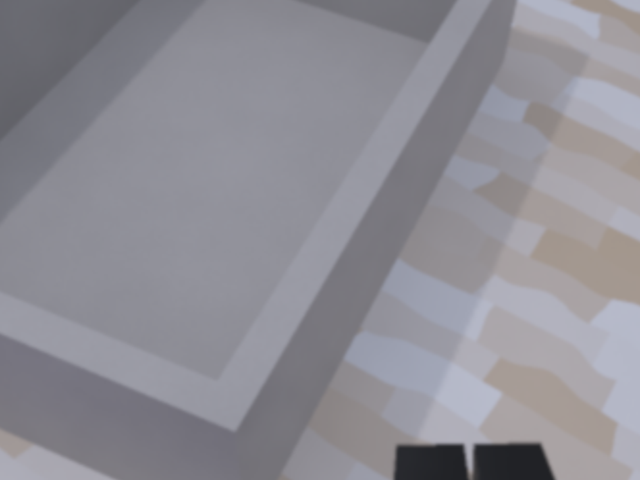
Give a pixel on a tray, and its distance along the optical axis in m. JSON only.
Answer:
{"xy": [147, 160], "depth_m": 0.215}

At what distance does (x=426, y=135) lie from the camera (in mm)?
186

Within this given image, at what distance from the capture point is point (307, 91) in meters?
0.232

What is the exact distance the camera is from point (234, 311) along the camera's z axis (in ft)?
0.620

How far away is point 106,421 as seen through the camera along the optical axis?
0.493ft

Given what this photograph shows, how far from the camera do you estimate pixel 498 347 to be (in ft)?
0.617

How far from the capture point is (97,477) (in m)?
0.169
